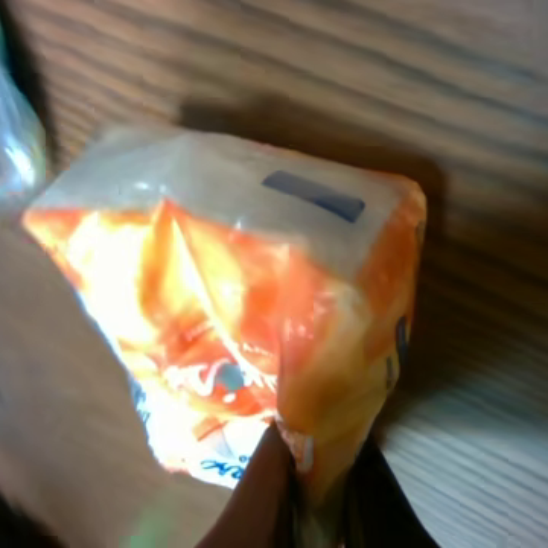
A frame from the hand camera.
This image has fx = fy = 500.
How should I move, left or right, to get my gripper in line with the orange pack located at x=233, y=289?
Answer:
left
